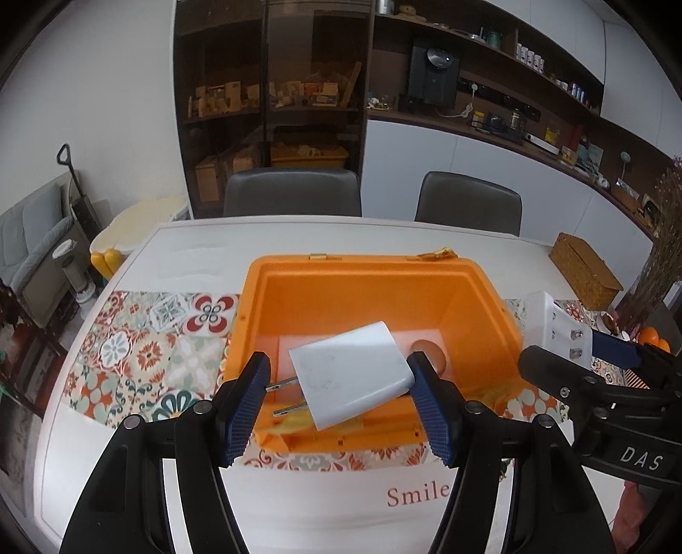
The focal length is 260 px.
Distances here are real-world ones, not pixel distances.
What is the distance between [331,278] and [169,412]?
0.973 feet

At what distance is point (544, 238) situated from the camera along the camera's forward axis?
49.49 inches

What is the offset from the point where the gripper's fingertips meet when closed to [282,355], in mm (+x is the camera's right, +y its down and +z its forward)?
(-79, 58, 229)

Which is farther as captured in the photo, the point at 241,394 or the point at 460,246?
the point at 460,246

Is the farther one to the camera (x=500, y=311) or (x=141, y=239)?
(x=141, y=239)

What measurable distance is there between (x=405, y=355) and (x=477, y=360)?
110 mm

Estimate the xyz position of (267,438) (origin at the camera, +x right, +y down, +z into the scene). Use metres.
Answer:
(-0.082, 0.171, 0.258)

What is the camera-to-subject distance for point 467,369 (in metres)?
0.316

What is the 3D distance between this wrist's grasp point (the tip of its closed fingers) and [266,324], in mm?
190

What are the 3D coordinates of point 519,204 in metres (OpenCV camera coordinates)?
(0.598, -0.282, 0.678)

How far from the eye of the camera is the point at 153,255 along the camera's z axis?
538 mm

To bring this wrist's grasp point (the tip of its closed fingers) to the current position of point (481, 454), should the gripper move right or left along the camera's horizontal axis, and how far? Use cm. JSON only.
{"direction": "right", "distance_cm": 3.8}

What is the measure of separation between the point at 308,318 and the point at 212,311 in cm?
19.2

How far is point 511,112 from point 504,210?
952 millimetres

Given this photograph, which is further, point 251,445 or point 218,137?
point 218,137

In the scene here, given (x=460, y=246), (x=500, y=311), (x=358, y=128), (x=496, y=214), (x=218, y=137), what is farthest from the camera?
(x=218, y=137)

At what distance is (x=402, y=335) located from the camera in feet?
1.291

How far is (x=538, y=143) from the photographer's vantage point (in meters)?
1.029

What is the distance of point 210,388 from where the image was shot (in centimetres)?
32.2

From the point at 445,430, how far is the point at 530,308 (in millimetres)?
105

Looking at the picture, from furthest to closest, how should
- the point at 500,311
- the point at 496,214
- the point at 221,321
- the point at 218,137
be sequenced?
the point at 218,137
the point at 496,214
the point at 221,321
the point at 500,311

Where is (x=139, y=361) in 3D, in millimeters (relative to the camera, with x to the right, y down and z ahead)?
(-332, 119, 333)

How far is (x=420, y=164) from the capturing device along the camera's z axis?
3.271ft

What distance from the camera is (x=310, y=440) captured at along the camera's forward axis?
269 millimetres

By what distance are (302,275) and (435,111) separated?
1402 millimetres

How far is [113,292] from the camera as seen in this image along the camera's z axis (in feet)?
1.426

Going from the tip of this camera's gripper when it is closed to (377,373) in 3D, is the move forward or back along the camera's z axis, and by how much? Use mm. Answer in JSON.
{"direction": "back", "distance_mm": 28}
